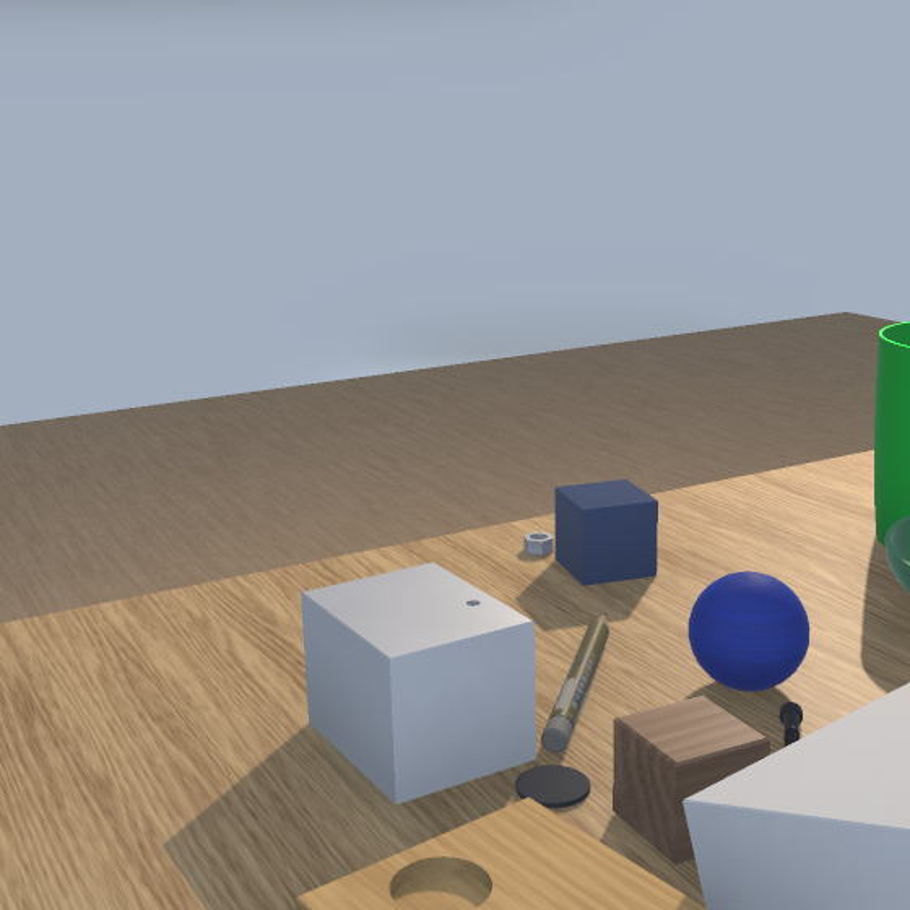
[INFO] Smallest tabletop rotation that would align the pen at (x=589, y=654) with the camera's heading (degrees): 15 degrees
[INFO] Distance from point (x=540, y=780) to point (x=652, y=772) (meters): 0.051 meters
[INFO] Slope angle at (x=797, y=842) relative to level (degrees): 90 degrees
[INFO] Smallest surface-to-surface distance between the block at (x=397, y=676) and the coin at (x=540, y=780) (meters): 0.007 meters
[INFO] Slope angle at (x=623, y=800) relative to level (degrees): 90 degrees
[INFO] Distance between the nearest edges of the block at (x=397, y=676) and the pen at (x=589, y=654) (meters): 0.004 meters
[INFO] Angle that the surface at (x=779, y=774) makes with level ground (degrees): 18 degrees
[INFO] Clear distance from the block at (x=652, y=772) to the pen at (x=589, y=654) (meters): 0.038 meters
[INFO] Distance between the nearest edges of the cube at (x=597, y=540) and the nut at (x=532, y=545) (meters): 0.008 meters
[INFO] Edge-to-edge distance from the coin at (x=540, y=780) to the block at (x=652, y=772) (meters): 0.011 meters
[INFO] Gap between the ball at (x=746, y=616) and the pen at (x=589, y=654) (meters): 0.036 meters
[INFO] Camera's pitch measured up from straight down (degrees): 74 degrees
